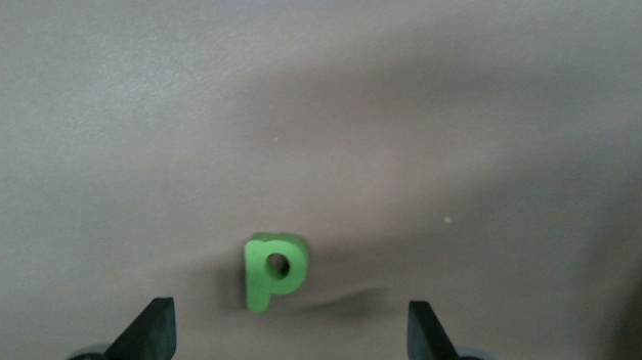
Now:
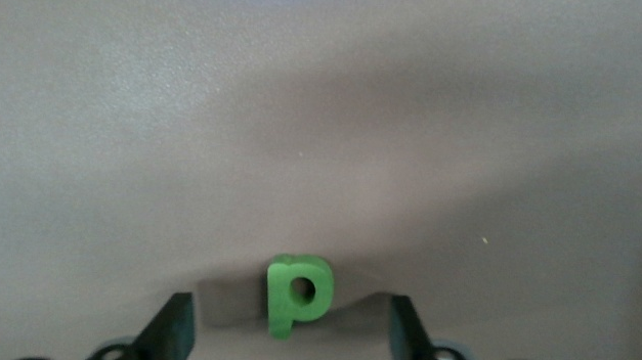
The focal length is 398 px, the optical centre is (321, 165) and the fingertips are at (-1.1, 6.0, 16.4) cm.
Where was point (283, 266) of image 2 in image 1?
[259, 243]
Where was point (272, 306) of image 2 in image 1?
[250, 281]
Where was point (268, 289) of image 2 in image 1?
[246, 266]
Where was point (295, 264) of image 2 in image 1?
[270, 241]
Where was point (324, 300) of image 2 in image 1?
[297, 274]
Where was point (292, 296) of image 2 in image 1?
[268, 271]
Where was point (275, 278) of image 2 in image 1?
[252, 255]
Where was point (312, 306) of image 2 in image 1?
[287, 280]
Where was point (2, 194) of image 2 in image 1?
out of view
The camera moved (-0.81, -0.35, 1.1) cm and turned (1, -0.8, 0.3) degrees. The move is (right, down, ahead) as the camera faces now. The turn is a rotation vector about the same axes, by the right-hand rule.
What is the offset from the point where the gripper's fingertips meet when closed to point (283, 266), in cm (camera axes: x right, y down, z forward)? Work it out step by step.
Same point in image 1: (259, 243)
Lens distortion: small
With the camera's turn undone = (259, 243) rotated by (-1, 0.8, -0.3) degrees = (265, 250)
Disparity in x = 265 - 283 = -18 px
Pixels from centre = 265 - 321 = -56 px
Depth = (focal length * move right - pixels from centre * move ahead) / disparity = (398 * (-0.81) - (-56) * 1.1) / (-18) = (-322.38 - (-61.6)) / (-18) = -260.78 / (-18) = 14.5 cm
Right of the camera = (x - centre x) * depth / focal length = (283 - 321) * 14.5 / 398 = -1.4 cm
Down from the camera = (y - centre y) * depth / focal length = (266 - 165) * 14.5 / 398 = 3.7 cm
Offset = (right, down, depth) - fingertips = (-1.4, 3.7, 14.5) - (-1.1, 6.0, 16.4) = (-0.3, -2.3, -1.9) cm
Is that point where the fingertips would close? no
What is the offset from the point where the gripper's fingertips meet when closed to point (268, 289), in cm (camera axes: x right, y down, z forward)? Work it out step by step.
Same point in image 1: (246, 266)
Lens distortion: small
With the camera's turn undone = (246, 266) rotated by (-1, 0.8, -0.3) degrees = (252, 274)
Disparity in x = 252 - 268 = -16 px
Pixels from centre = 252 - 321 = -69 px
Depth = (focal length * move right - pixels from centre * move ahead) / disparity = (398 * (-0.81) - (-69) * 1.1) / (-16) = (-322.38 - (-75.9)) / (-16) = -246.48 / (-16) = 15.4 cm
Right of the camera = (x - centre x) * depth / focal length = (268 - 321) * 15.4 / 398 = -2.1 cm
Down from the camera = (y - centre y) * depth / focal length = (289 - 165) * 15.4 / 398 = 4.8 cm
Offset = (right, down, depth) - fingertips = (-2.1, 4.8, 15.4) - (-1.1, 6.0, 16.4) = (-1.0, -1.2, -1.0) cm
Is that point where the fingertips would close? maybe
